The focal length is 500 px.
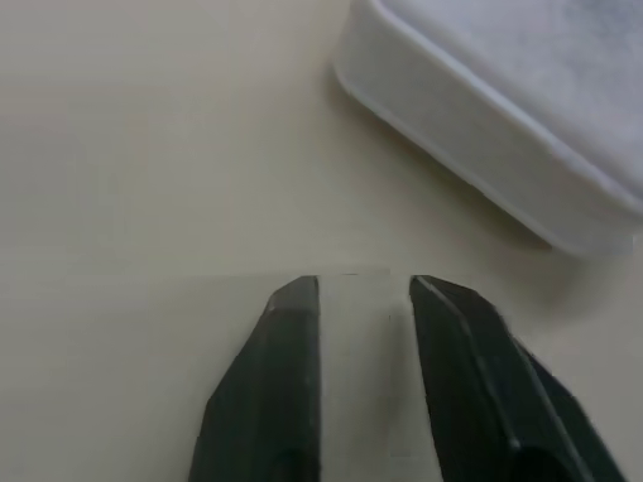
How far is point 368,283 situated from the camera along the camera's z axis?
106 mm

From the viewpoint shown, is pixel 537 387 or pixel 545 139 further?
pixel 545 139

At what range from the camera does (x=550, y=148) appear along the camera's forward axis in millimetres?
95

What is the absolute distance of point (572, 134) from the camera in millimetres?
93

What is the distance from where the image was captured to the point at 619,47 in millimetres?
103

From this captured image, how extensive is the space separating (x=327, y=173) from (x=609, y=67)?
2.40 inches

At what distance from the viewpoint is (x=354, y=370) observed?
9.6 centimetres

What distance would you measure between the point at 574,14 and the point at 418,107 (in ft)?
0.12

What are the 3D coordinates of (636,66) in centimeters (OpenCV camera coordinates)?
(6.3, -3.5, 10.2)

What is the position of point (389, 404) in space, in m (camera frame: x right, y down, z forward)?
(0.013, 0.031, 0.094)

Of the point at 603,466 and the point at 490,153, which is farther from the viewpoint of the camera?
the point at 490,153

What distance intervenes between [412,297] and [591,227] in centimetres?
4.0

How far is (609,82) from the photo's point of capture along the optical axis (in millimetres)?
98

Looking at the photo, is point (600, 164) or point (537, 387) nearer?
point (537, 387)

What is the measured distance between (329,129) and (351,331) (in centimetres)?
5.1

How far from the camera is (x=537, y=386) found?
0.06 metres

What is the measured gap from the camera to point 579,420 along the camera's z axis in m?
0.06

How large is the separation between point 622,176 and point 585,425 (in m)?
0.05

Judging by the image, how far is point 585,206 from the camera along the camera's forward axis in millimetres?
98

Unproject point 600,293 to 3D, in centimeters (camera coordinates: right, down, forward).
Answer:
(6.7, 1.3, 12.0)

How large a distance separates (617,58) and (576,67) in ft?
0.04
